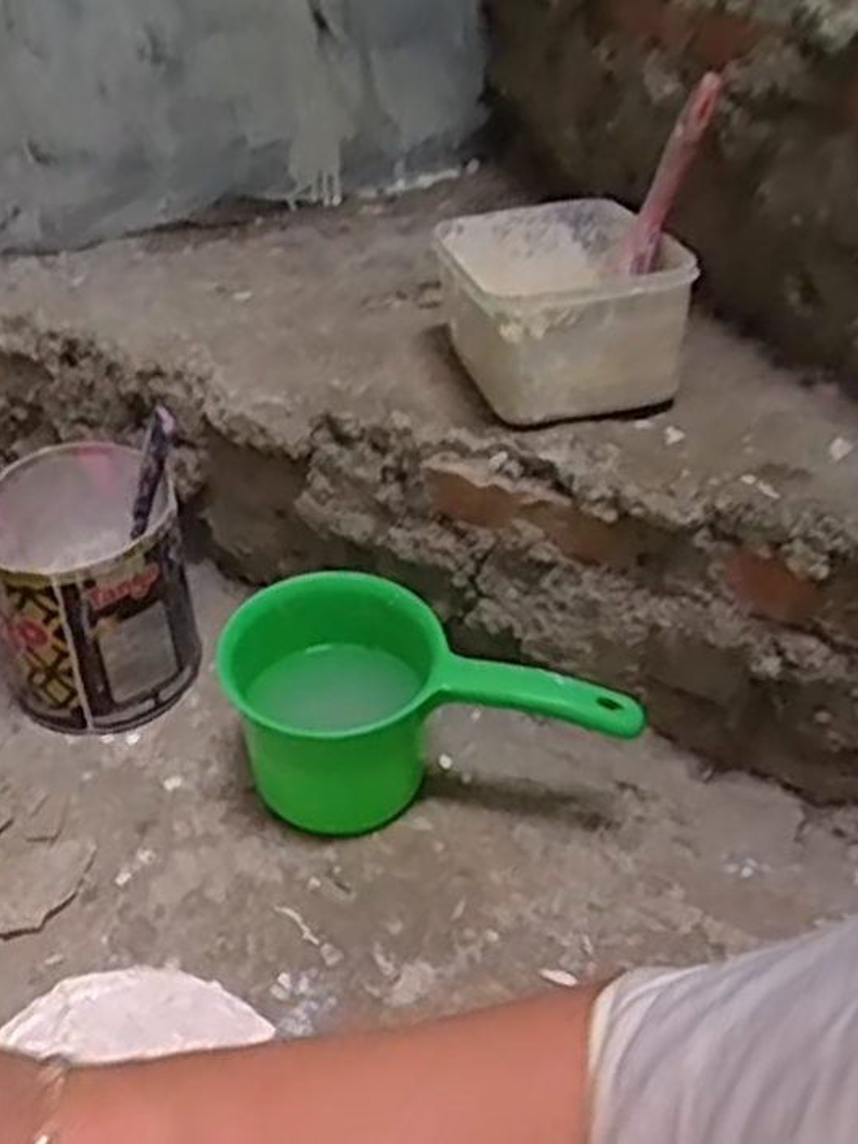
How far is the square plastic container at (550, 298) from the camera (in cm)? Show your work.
Edges: (439, 274), (699, 274)
Physical size ≈ 17.7 cm
Size in the image = 699 - 439 = 260 px
Focal length ≈ 1160 px
Depth = focal length * physical size / size in the image = 1160 * 17.7 / 260 = 79.0 cm
